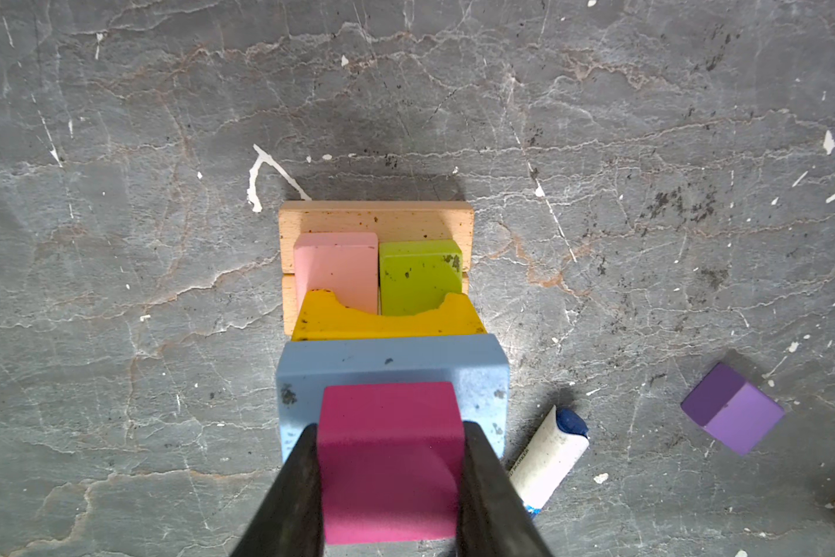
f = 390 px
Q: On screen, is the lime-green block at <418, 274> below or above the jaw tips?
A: above
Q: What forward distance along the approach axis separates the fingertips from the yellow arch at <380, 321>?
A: around 3.5 centimetres
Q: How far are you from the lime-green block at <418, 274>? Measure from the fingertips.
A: around 5.9 centimetres
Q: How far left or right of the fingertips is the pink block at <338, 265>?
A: left by 1.8 centimetres
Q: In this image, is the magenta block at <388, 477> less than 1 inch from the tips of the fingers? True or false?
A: true
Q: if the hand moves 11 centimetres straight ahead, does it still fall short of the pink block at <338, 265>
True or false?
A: false
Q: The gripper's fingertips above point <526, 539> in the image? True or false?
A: true
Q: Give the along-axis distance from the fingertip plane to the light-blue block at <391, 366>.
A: around 1.4 centimetres
